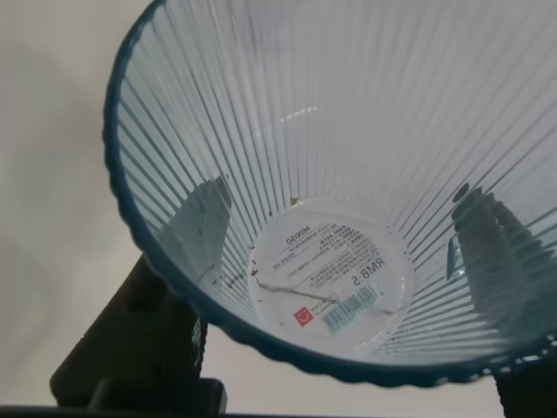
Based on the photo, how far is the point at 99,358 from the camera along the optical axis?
0.230 ft

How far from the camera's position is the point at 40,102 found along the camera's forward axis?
0.778ft

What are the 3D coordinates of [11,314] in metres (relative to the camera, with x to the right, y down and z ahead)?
(-0.164, 0.065, 0.246)

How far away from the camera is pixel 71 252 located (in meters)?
0.28

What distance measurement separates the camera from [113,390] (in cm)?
6.5

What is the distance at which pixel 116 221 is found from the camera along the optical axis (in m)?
0.33

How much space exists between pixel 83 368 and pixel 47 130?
22.1 cm

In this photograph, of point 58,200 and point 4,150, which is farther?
point 58,200

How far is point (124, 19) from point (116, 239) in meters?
0.17

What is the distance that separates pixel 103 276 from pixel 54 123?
0.431 ft

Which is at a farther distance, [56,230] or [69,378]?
[56,230]

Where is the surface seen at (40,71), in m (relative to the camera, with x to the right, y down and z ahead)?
(-0.138, -0.080, 0.233)

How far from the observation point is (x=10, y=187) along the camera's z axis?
0.23 metres

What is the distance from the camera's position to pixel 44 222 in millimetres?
257

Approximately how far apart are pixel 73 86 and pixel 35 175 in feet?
0.20

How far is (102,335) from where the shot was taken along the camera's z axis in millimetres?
74

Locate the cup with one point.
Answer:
(381, 175)

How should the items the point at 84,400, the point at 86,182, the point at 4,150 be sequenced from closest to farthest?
the point at 84,400 < the point at 4,150 < the point at 86,182
